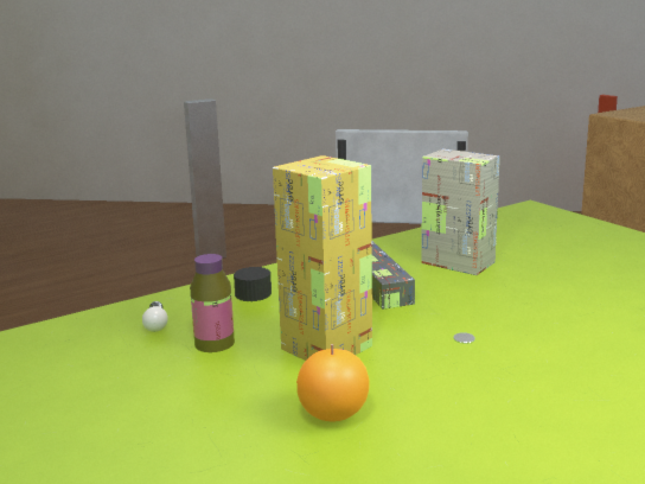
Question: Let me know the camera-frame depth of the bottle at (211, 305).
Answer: about 801 millimetres

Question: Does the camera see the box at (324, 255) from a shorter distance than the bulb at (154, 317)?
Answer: yes

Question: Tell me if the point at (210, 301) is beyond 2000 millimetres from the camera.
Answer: no

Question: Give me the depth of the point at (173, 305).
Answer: about 946 millimetres

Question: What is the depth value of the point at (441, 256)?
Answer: about 1033 millimetres

